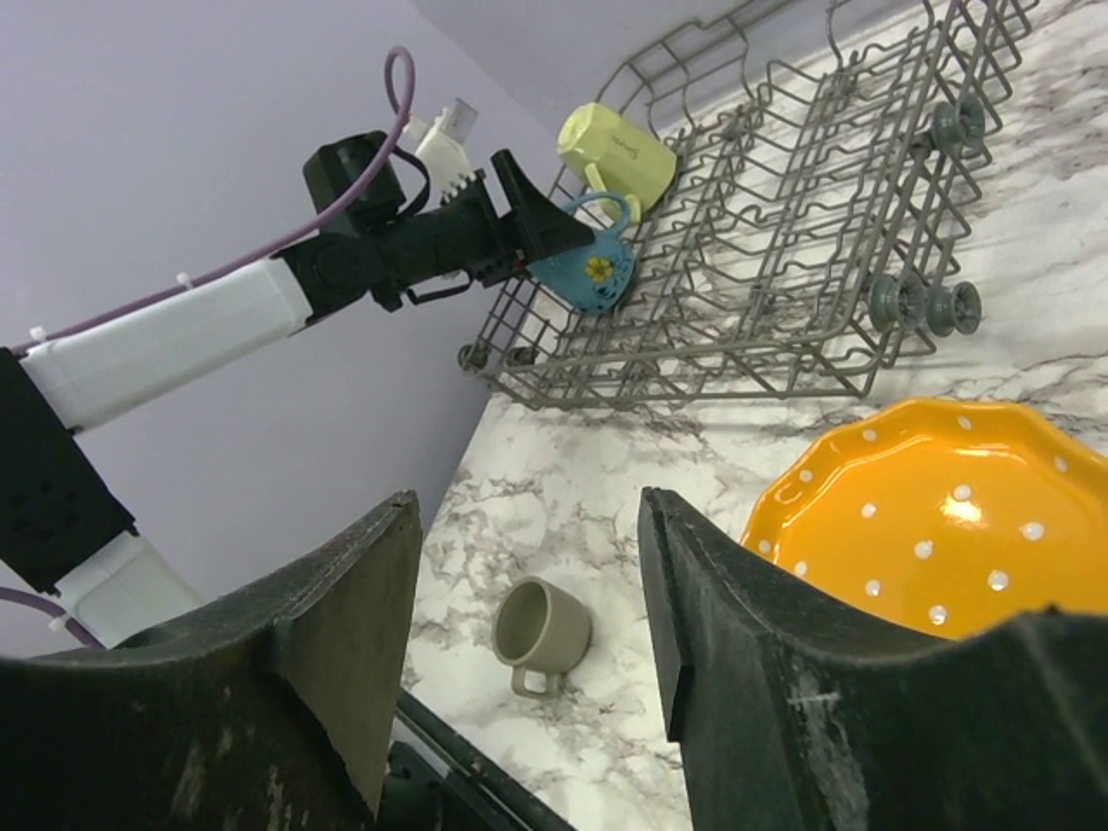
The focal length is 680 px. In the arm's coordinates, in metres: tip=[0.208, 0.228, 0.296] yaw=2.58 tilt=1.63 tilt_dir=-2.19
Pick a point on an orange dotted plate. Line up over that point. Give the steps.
Orange dotted plate: at (947, 518)
Where the gripper would land: (1021, 791)
Error right in the picture ≈ 0.033 m (measured in the arm's xy plane; from this camera angle, the point appears left of the landing spot)
Error up in the picture ≈ 0.098 m
Picture right, in the arm's axes = (cos(yaw), sin(yaw)) = (cos(2.58), sin(2.58)) = (-0.846, 0.533)
Picture up, in the arm's axes = (-sin(yaw), cos(yaw)) = (-0.533, -0.846)
Move = error right · picture right + error up · picture up = 0.033 · (-0.846, 0.533) + 0.098 · (-0.533, -0.846) = (-0.080, -0.065) m
Goal = tip + move = (0.208, 0.228) + (-0.080, -0.065) = (0.128, 0.163) m
Distance to move = √((-0.080)² + (-0.065)²) = 0.103 m
Lined up before moving (within 0.02 m)? 0.103 ≥ 0.02, so no
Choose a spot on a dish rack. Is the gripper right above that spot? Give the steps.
Dish rack: at (798, 264)
Where the gripper would land: (1021, 791)
Error right in the picture ≈ 0.015 m (measured in the arm's xy plane; from this camera angle, the point appears left of the landing spot)
Error up in the picture ≈ 0.364 m
Picture right, in the arm's axes = (cos(yaw), sin(yaw)) = (cos(2.58), sin(2.58)) = (-0.846, 0.533)
Picture up, in the arm's axes = (-sin(yaw), cos(yaw)) = (-0.533, -0.846)
Move = error right · picture right + error up · picture up = 0.015 · (-0.846, 0.533) + 0.364 · (-0.533, -0.846) = (-0.207, -0.300) m
Goal = tip + move = (0.208, 0.228) + (-0.207, -0.300) = (0.001, -0.072) m
Distance to move = √((-0.207)² + (-0.300)²) = 0.364 m
Lined up (within 0.02 m)? 0.364 ≥ 0.02, so no
